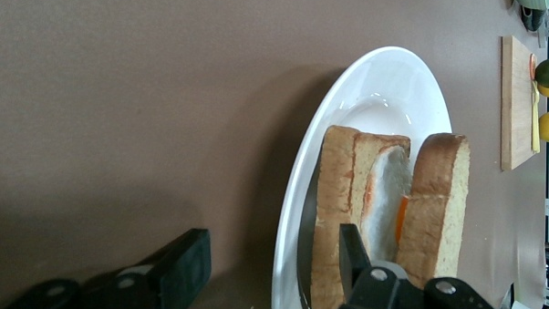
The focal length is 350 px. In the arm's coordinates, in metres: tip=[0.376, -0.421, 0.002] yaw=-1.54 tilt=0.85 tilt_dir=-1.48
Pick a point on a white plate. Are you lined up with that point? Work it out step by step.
White plate: pixel (388, 93)
Going straight down, the gripper lands at: (272, 240)
Offset right in the image ≈ 0.103 m
Offset up in the image ≈ 0.067 m
Image right, in the arm's axes = (cos(yaw), sin(yaw)) = (cos(-1.54), sin(-1.54)) = (0.031, -1.000)
Image up, in the arm's axes = (-sin(yaw), cos(yaw)) = (1.000, 0.031)
Move = offset right * image right + offset up * image up = 0.103 * (0.031, -1.000) + 0.067 * (1.000, 0.031) = (0.070, -0.101) m
Target = tip + move = (0.376, -0.421) + (0.070, -0.101) = (0.446, -0.522) m
Length of the move = sqrt(0.070^2 + (-0.101)^2) = 0.123 m
Lined up (within 0.02 m)? 0.123 >= 0.02, so no
